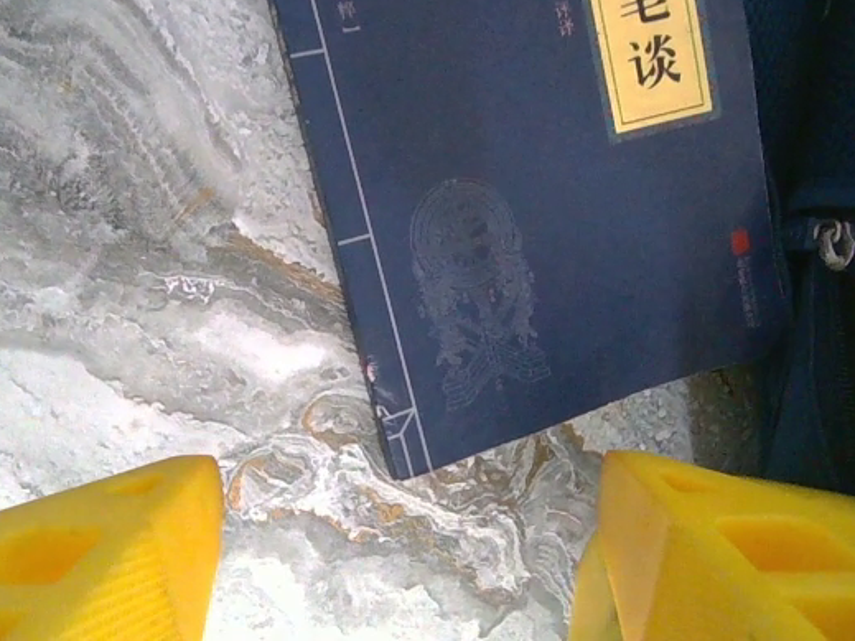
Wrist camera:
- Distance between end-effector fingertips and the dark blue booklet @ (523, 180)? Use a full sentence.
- The Euclidean distance from the gripper fingertips to the dark blue booklet @ (523, 180) is 11.0 centimetres.
